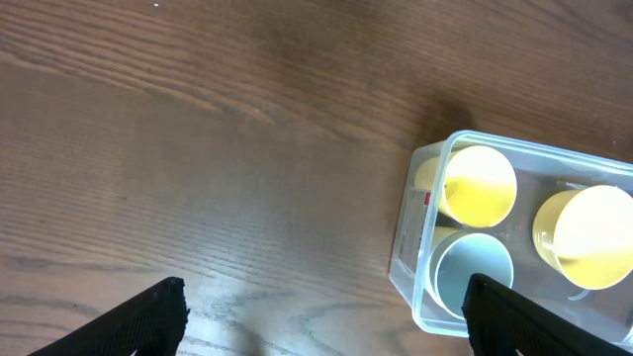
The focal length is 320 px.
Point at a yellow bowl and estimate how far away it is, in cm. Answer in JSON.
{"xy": [584, 221], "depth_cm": 36.7}
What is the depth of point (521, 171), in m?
0.400
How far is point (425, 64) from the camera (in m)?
0.379
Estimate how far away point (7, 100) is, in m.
0.320
